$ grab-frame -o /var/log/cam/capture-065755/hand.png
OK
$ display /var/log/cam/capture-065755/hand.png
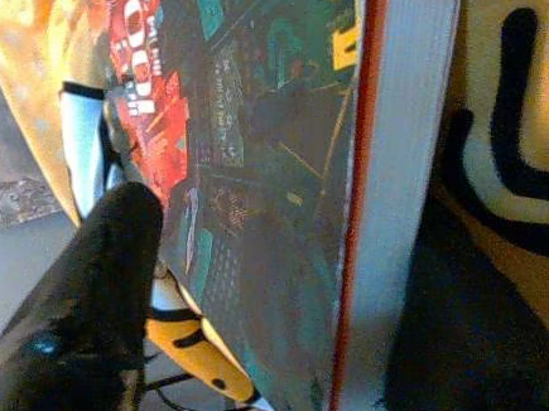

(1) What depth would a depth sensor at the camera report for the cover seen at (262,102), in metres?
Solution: 0.097 m
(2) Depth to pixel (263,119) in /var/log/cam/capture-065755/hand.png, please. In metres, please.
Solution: 0.097 m
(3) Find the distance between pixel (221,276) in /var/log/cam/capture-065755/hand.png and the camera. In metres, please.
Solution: 0.140 m
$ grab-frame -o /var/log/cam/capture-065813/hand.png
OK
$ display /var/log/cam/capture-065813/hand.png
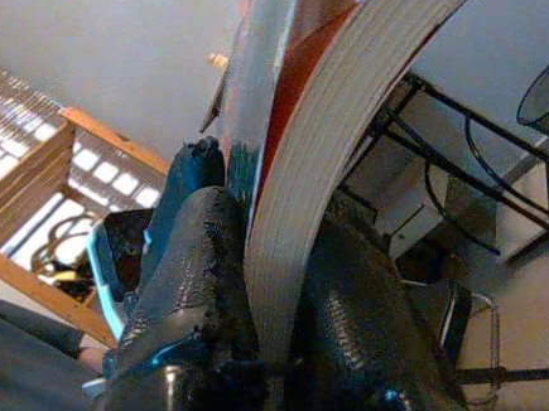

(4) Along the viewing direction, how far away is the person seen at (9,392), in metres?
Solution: 0.874 m
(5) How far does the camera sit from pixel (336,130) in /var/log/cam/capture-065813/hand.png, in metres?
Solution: 0.061 m
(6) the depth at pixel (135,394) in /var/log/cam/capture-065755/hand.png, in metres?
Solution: 0.066 m
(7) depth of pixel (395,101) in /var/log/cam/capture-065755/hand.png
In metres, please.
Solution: 0.069 m
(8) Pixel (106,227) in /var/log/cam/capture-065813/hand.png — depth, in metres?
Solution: 0.228 m
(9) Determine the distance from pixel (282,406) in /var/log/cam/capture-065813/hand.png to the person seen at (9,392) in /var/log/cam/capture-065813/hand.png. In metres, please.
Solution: 0.974 m
